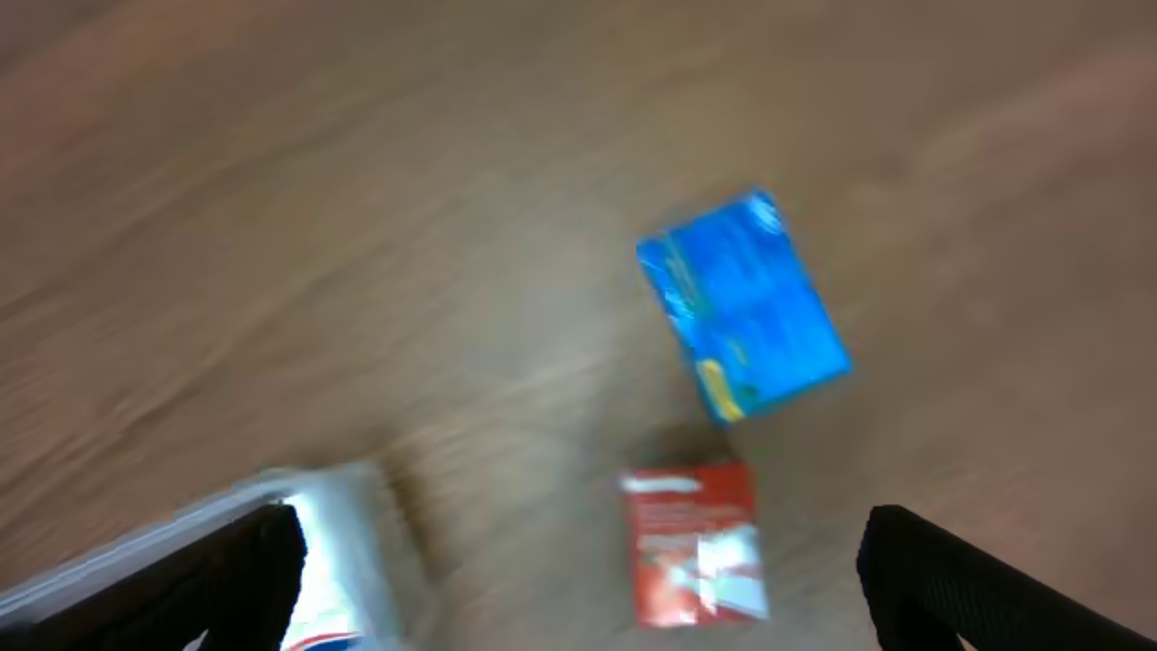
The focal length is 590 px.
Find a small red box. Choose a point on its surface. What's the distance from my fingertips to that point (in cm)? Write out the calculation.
Where the fingertips would meet: at (571, 538), depth ~ 9.5 cm
Small red box: at (693, 503), depth ~ 32.6 cm
Forward = object depth - fingertip depth = 32.6 - 9.5 = 23.1 cm
Right of the fingertips ~ 6.7 cm
Down from the fingertips ~ 6.6 cm
Total distance = sqrt(forward**2 + right**2 + down**2) = sqrt(23.1**2 + 6.7**2 + 6.6**2) = 24.9 cm
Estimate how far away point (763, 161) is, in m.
0.369
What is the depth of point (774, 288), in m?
0.332
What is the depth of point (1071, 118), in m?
0.355
